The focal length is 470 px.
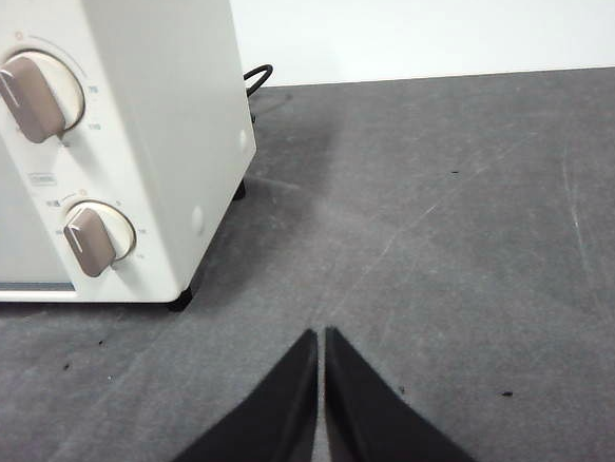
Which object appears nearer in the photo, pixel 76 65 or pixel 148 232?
pixel 76 65

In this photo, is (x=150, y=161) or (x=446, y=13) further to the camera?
(x=446, y=13)

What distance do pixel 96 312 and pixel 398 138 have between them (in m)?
0.340

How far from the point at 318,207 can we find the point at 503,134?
0.745ft

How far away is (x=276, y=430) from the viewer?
0.248 feet

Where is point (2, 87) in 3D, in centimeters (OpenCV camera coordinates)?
(-12.2, -5.8, 19.4)

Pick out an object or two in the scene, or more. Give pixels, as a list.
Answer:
- black cable (258, 78)

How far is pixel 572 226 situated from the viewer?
1.140ft

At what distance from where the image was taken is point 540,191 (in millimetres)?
391

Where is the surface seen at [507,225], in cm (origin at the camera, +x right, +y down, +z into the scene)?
(15.1, -0.4, 35.7)

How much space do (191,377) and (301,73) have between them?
52.5 cm

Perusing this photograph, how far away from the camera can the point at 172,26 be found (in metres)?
0.268

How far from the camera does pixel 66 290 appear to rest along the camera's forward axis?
0.944ft

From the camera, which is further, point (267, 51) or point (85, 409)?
point (267, 51)

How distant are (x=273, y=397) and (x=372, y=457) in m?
0.023

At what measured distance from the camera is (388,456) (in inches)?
2.71

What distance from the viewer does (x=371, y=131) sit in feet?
1.745

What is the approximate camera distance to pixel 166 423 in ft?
0.802
